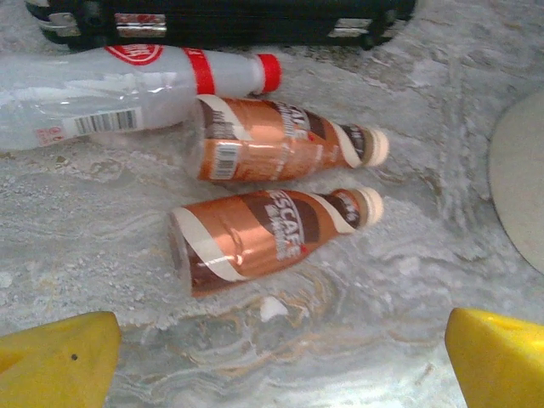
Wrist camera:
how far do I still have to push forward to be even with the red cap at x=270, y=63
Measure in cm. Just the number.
21.5
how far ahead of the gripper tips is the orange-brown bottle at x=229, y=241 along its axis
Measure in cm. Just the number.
9.5
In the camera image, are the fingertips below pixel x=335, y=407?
no
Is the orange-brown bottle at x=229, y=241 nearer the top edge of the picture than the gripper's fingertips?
yes
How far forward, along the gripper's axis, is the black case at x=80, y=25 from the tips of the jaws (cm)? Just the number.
17.4
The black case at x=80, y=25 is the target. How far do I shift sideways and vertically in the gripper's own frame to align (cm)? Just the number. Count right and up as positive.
[-13.1, 8.5]
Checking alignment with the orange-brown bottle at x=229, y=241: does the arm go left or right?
left
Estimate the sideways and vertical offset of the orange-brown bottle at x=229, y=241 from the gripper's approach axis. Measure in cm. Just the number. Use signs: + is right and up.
[-2.9, -3.1]
